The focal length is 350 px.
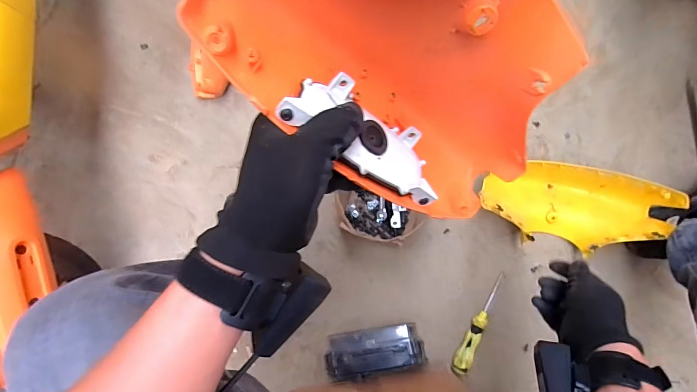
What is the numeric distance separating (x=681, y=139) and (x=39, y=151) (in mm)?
1364

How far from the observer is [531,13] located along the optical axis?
23.1cm

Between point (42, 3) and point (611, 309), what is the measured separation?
1222 millimetres

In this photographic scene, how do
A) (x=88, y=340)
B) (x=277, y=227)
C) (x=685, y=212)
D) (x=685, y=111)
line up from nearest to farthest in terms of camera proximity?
(x=277, y=227) → (x=88, y=340) → (x=685, y=212) → (x=685, y=111)

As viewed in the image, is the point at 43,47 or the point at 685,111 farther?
the point at 43,47

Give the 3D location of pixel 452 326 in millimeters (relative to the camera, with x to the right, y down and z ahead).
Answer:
(205, 257, 700)

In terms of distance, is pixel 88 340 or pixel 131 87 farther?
pixel 131 87

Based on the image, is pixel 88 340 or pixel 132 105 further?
pixel 132 105

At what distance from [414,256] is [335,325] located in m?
0.22

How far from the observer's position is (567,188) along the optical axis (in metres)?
0.69

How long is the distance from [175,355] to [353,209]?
540 millimetres

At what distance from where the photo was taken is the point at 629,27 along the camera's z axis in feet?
2.41

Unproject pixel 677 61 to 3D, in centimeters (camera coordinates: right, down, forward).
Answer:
(67.5, -27.5, 72.7)

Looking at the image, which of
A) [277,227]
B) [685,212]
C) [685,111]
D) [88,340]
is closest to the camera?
[277,227]

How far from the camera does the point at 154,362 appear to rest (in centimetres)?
19.9

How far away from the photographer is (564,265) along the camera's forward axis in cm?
49.4

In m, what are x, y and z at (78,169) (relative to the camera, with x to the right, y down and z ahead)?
(-0.611, -0.060, 0.801)

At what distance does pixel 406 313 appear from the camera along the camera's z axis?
0.72 metres

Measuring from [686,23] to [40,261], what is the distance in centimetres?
124.2

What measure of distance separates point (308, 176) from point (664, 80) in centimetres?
86.0

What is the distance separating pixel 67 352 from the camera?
0.24 metres

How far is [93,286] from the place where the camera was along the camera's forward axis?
0.28 m

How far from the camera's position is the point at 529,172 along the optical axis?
28.00 inches
